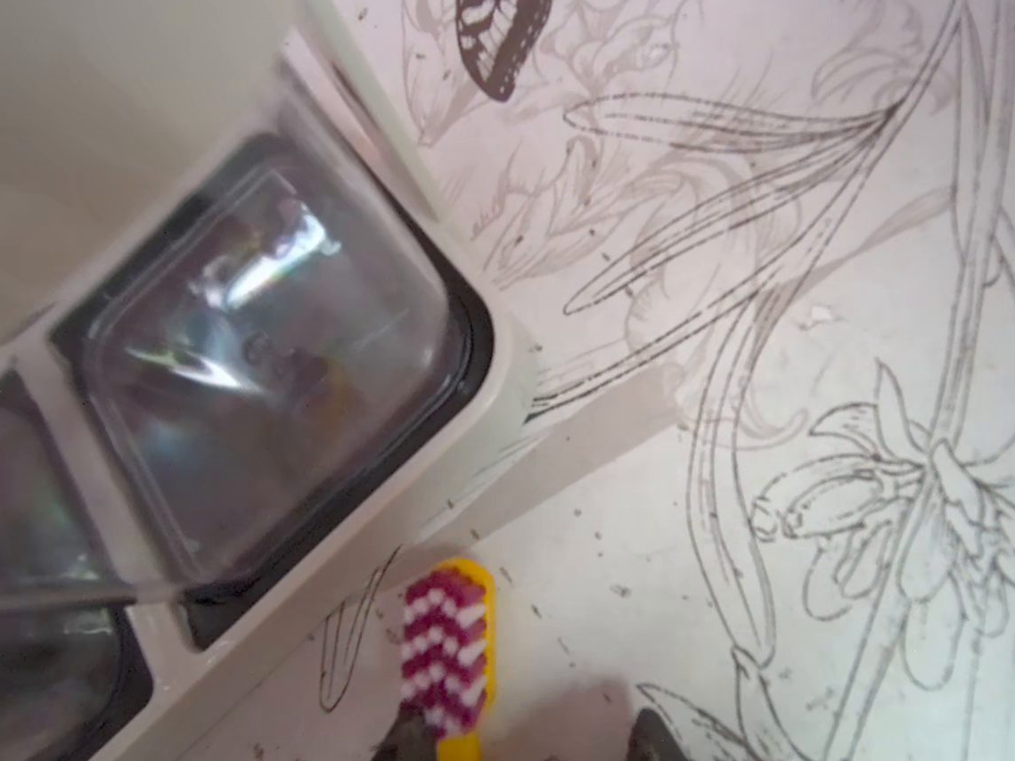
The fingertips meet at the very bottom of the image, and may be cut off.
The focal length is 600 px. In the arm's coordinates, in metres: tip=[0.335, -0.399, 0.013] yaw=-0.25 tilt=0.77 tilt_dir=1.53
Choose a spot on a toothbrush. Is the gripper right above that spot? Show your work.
Toothbrush: pixel (451, 599)
Going straight down, the gripper lands at: (540, 734)
Gap right in the image ≈ -0.013 m
Gap up in the image ≈ 0.020 m
Image right, in the arm's axes = (cos(yaw), sin(yaw)) = (cos(-0.25), sin(-0.25)) = (0.969, -0.247)
Image up, in the arm's axes = (-sin(yaw), cos(yaw)) = (0.247, 0.969)
Move = gap right * image right + gap up * image up = -0.013 * (0.969, -0.247) + 0.020 * (0.247, 0.969) = (-0.008, 0.023) m
Target = tip + move = (0.335, -0.399) + (-0.008, 0.023) = (0.327, -0.376) m
Distance to move = sqrt((-0.008)^2 + 0.023^2) = 0.024 m
Lined up (within 0.02 m)? 0.024 >= 0.02, so no
